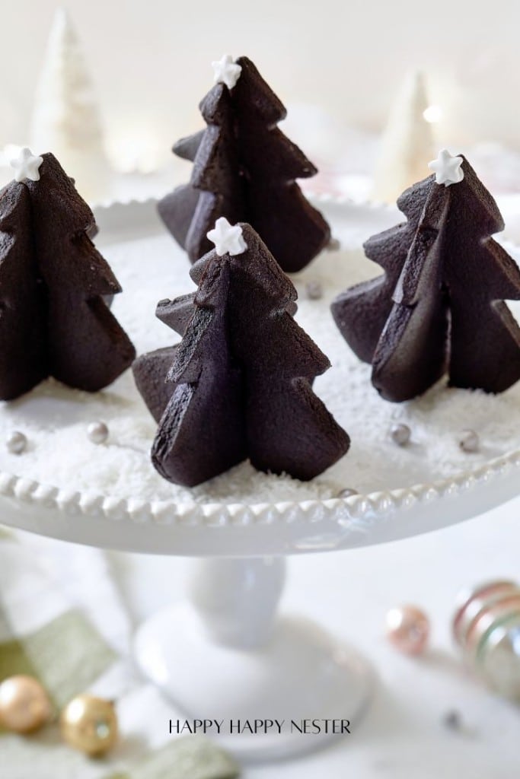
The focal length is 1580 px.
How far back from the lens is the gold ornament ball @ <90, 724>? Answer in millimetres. 606
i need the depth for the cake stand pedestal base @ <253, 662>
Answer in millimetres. 657
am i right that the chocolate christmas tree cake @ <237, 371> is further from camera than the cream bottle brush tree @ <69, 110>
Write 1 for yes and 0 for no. 0
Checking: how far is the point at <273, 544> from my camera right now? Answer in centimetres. 48.5
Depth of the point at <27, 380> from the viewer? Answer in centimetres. 53.5
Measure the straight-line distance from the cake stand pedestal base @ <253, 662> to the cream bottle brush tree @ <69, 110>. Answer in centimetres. 35.7
